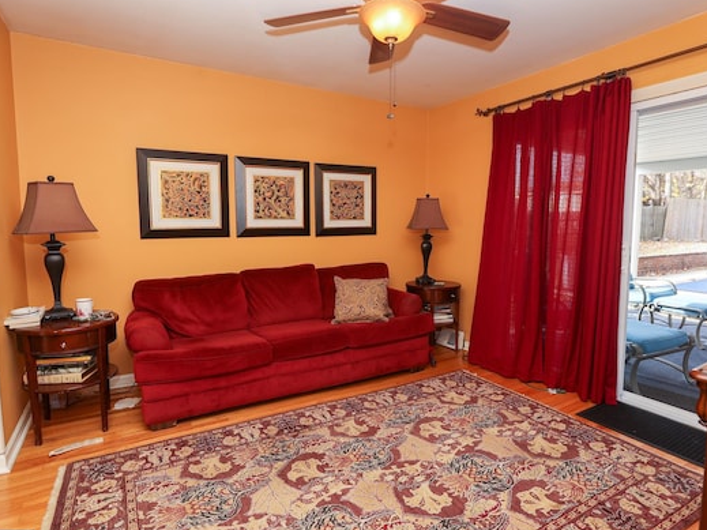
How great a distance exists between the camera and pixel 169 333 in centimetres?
328

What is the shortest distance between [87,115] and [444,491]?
346cm

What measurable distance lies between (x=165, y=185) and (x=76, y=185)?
588 millimetres

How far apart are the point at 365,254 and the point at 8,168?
2.89 meters

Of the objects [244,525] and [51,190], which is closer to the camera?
[244,525]

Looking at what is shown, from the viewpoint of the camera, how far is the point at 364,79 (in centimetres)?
380

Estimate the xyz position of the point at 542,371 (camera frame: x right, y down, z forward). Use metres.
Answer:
(1.55, 0.87, 3.41)

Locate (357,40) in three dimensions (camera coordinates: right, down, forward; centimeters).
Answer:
(3, -156, 299)

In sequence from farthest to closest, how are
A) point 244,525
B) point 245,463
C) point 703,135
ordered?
point 703,135 → point 245,463 → point 244,525

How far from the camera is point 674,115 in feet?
11.5

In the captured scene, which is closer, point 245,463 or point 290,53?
point 245,463

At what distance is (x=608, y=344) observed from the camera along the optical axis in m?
2.95

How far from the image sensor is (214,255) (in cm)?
377

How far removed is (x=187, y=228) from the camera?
143 inches

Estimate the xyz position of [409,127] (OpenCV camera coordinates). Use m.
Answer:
(0.62, -1.50, 4.65)

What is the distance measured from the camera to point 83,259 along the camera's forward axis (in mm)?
3307

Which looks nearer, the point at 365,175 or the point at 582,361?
the point at 582,361

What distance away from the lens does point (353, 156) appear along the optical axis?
14.3 feet

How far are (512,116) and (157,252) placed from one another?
3.19m

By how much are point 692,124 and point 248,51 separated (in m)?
3.88

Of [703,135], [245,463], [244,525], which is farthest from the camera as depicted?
[703,135]

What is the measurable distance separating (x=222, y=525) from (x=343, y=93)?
3.67 m

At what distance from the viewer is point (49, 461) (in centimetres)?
244
